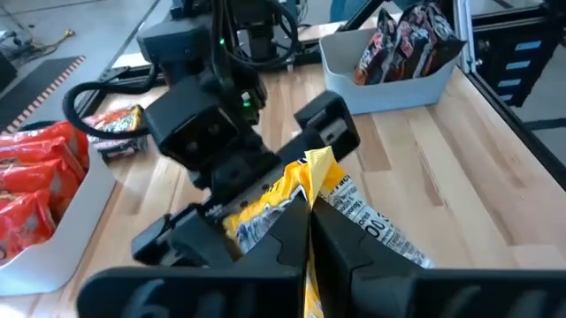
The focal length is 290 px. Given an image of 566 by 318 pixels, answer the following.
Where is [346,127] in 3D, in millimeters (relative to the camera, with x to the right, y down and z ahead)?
(46, -25, 216)

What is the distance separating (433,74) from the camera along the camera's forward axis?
424 millimetres

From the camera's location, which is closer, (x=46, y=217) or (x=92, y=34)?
(x=46, y=217)

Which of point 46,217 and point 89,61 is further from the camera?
point 89,61

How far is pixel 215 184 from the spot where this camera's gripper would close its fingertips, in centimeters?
11.2

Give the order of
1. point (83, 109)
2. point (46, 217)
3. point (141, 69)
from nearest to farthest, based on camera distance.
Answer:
point (46, 217) < point (83, 109) < point (141, 69)

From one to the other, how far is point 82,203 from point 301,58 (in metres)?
0.466

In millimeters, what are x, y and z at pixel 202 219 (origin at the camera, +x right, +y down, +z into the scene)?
(-55, 39, 190)

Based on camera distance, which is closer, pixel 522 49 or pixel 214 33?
pixel 214 33

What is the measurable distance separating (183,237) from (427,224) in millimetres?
274

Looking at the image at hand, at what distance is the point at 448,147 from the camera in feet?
1.324

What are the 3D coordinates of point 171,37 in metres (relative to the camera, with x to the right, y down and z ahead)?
(-0.083, -0.091, 0.208)

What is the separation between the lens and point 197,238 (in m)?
0.183

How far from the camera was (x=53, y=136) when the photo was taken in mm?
358

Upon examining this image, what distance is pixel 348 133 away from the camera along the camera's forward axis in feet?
0.729

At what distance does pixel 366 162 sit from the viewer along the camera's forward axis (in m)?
0.406

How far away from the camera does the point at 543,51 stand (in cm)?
58.8

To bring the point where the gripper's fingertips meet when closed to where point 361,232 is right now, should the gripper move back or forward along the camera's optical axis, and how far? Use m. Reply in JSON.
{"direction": "back", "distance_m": 0.034}

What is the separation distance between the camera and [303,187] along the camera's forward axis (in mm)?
107

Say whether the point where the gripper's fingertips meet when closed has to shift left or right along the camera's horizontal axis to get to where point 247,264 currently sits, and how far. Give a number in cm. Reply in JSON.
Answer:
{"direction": "left", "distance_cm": 1.8}

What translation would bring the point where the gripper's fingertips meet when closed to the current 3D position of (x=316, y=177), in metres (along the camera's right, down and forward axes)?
(0.001, -0.013, -0.005)

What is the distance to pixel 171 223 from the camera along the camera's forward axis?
0.657ft

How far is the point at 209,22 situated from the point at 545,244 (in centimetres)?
39.2

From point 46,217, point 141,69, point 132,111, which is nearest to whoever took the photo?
point 46,217

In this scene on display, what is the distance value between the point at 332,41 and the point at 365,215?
45.6 centimetres

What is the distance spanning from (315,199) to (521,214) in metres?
0.342

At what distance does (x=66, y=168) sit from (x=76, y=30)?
432.0cm
